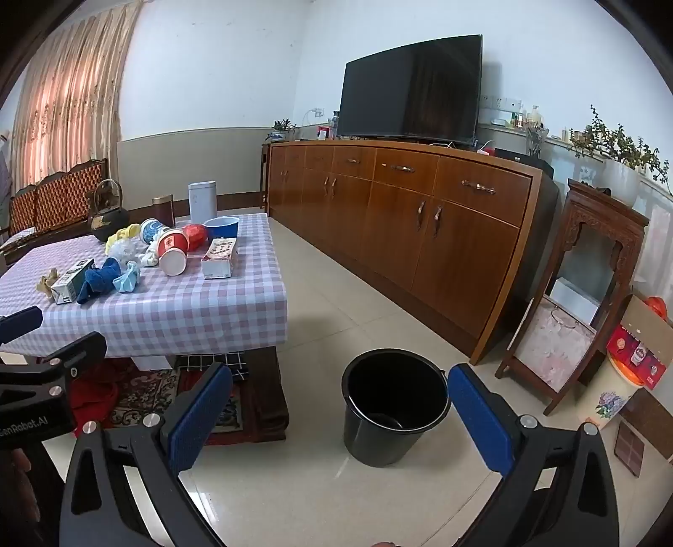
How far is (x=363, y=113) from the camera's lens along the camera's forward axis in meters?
1.460

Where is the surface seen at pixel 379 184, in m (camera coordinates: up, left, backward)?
(0.512, -0.192, -1.158)

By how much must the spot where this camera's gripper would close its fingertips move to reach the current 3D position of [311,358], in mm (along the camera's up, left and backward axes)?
(-200, 98, -752)

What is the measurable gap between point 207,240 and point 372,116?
1447 millimetres

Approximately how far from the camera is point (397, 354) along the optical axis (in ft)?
1.984

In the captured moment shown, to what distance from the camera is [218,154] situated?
7.542ft

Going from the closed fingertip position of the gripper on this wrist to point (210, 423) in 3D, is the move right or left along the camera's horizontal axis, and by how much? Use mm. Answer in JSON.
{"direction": "left", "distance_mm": 51}

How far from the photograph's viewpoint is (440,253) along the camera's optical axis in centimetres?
96.6

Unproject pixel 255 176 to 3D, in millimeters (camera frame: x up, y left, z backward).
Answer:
(1324, 969, -2657)

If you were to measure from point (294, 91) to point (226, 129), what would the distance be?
3.079ft

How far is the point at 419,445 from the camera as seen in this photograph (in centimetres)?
60.6

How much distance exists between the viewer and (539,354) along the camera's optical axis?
2.322 ft

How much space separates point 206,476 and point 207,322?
44.3 centimetres

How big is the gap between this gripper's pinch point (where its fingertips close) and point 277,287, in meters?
0.281

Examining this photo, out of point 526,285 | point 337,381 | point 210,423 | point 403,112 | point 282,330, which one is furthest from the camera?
point 403,112

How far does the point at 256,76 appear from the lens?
6.662 feet

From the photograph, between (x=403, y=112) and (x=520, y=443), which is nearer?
(x=520, y=443)

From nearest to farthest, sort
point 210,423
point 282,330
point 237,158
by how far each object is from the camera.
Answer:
point 210,423 → point 282,330 → point 237,158

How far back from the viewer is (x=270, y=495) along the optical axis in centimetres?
45.0

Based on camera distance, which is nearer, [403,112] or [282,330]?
[282,330]

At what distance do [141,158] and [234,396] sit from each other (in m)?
2.729

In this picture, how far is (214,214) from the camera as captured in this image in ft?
2.262

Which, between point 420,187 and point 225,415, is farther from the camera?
point 420,187

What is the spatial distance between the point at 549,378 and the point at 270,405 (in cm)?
93.5

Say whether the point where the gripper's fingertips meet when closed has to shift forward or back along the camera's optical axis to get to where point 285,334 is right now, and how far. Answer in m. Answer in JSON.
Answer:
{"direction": "forward", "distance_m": 0.294}

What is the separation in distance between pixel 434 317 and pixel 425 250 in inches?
11.47

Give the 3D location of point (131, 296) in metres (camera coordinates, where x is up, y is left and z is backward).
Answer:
(-0.009, 0.341, -0.322)
